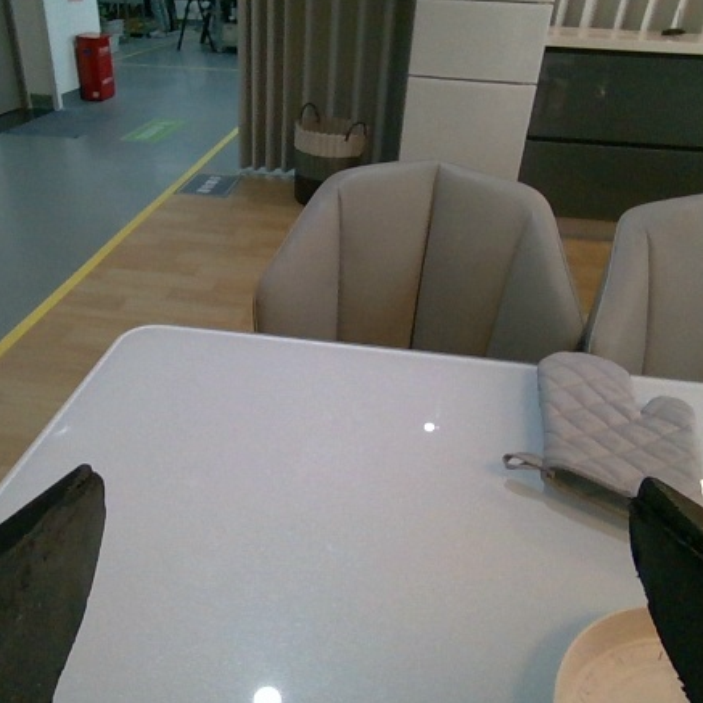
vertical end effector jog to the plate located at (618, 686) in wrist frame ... down: 33.5 cm
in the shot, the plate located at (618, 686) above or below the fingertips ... below
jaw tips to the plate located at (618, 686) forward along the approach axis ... 18.2 cm
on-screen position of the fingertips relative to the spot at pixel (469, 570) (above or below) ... above
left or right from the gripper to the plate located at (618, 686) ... right
